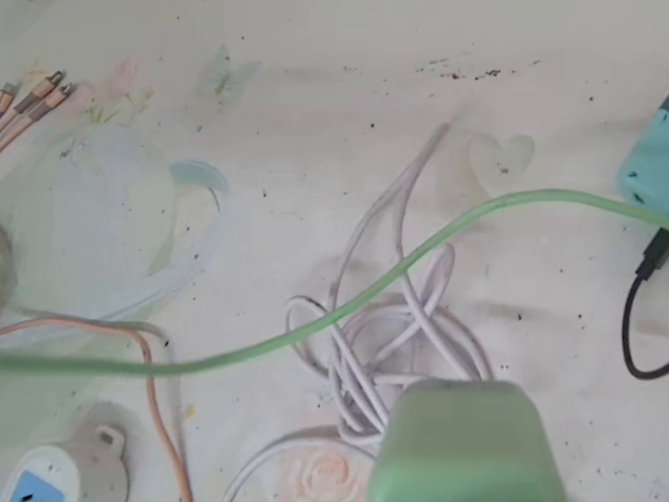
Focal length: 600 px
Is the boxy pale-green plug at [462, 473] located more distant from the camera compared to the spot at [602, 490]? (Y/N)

N

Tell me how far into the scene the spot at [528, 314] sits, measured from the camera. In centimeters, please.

Maybe 25.0 centimeters.

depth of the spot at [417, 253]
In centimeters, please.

28.6 centimeters.

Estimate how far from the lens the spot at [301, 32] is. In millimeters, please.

That's 373 millimeters.

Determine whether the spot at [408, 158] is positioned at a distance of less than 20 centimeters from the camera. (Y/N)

N

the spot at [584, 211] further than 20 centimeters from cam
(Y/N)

Y

